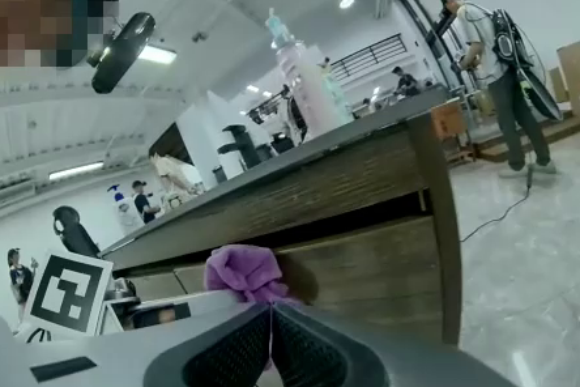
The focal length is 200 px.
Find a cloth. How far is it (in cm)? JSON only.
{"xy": [243, 269], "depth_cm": 19.1}
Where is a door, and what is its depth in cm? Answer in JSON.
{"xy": [375, 264], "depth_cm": 16.8}
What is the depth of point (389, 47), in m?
4.76
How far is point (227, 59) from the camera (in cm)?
287.4
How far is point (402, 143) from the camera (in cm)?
13.3
